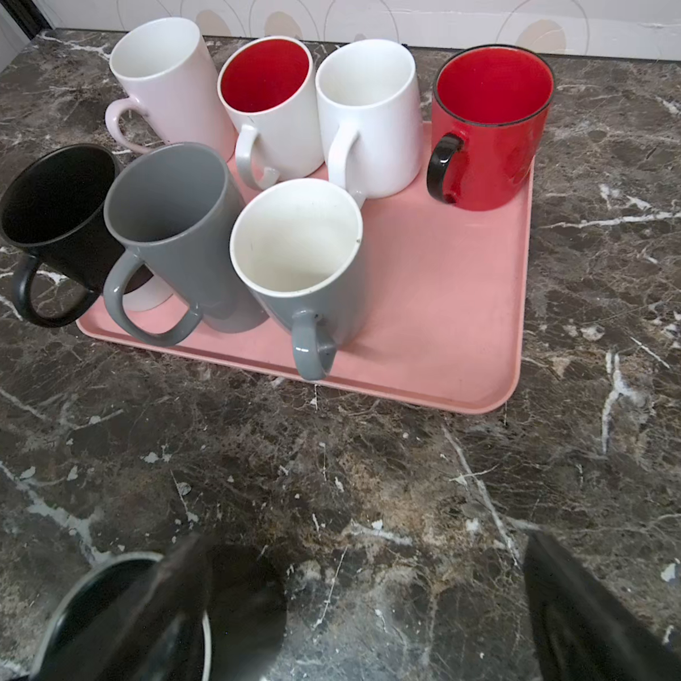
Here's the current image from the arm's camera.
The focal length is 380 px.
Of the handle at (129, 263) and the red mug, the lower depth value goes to the handle.
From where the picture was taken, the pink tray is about 0.294 m away.
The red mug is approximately 0.081 m in width.
